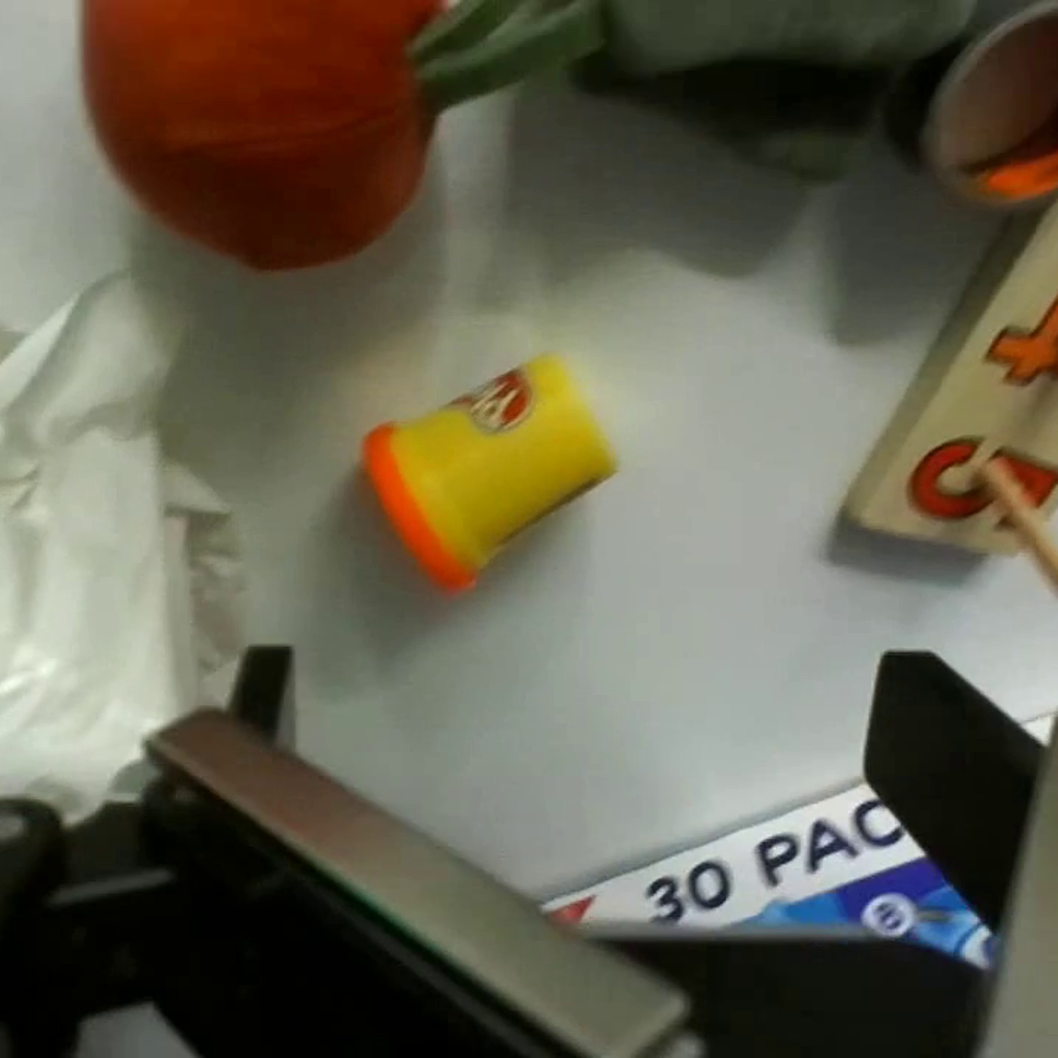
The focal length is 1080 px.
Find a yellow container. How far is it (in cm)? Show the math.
Pixel: (472, 468)
Opposite edges: (392, 523), (591, 415)
Span in the image = sqrt((591 - 392)**2 + (523 - 415)**2) = 226 px
Physical span ~ 5.7 cm
Distance from the camera = focal length * physical span / span in the image = 1080 * 5.7 / 226 = 27.2 cm
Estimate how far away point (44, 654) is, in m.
0.196
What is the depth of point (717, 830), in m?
0.413
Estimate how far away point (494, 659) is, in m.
0.365
